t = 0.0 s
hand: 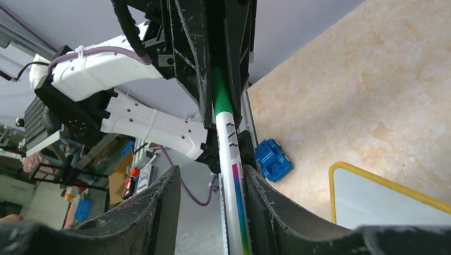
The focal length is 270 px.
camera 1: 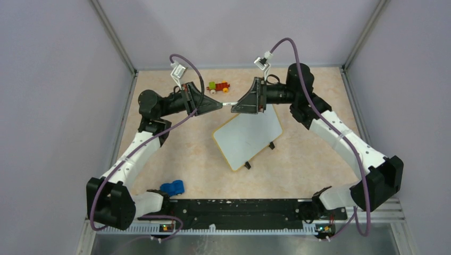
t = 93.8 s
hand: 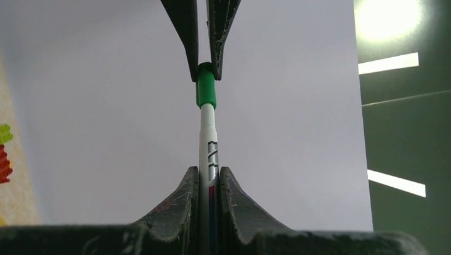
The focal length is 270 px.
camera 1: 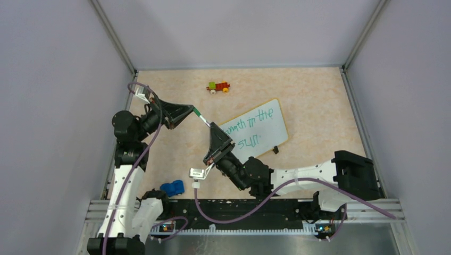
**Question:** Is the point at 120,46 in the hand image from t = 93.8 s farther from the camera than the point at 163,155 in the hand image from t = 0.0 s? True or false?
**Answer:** false

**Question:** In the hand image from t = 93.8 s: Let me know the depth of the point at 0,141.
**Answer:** 46.0 cm

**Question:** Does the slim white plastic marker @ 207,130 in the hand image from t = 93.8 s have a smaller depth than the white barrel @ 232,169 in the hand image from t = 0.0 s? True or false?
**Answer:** false

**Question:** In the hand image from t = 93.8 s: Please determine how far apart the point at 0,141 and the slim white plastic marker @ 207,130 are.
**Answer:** 49.5 cm

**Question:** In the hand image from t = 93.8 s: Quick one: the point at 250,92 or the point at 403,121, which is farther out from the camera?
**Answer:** the point at 403,121

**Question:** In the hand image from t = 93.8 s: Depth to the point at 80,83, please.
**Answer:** 65.4 cm

